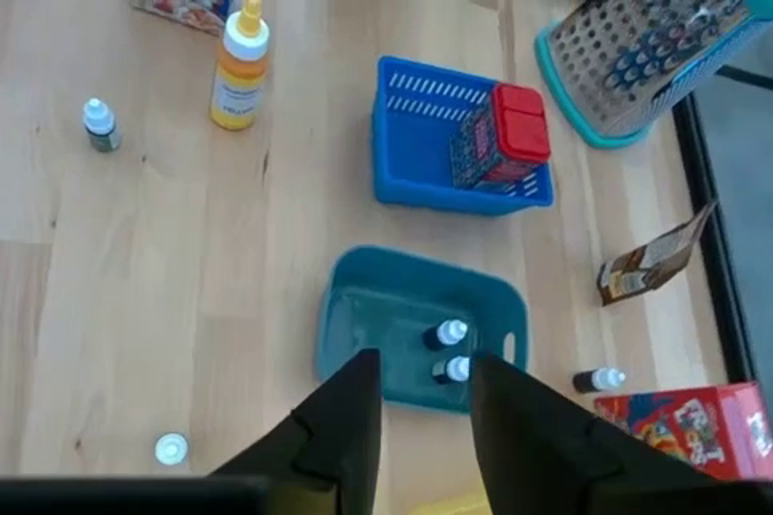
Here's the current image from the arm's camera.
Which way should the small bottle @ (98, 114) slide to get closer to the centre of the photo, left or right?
Right.
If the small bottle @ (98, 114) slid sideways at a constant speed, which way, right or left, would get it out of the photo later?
Right.
